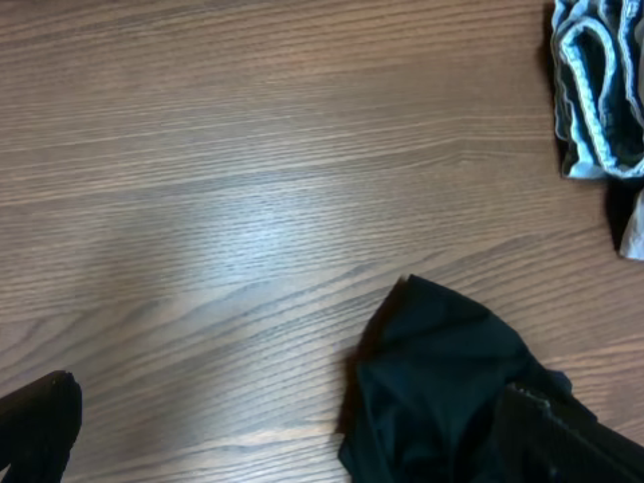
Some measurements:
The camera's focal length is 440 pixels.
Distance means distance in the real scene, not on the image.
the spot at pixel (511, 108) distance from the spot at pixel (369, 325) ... 0.264 m
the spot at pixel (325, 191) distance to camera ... 0.389 m
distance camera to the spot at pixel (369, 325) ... 0.389 m
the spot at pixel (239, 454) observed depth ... 0.349 m
